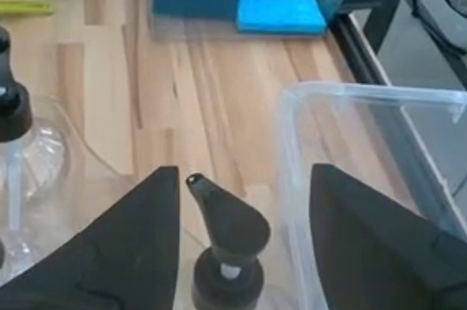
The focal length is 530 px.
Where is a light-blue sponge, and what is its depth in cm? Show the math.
Location: (275, 13)
Edges: (237, 12), (322, 15)
Apparent span = √((322 - 237)² + (15 - 12)²) = 85 px
Physical span ≈ 10.3 cm
Distance = focal length · physical span / apparent span = 530 · 10.3 / 85 = 64.2 cm
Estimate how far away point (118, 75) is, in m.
0.550
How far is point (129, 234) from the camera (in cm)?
7.2
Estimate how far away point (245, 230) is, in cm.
19.8
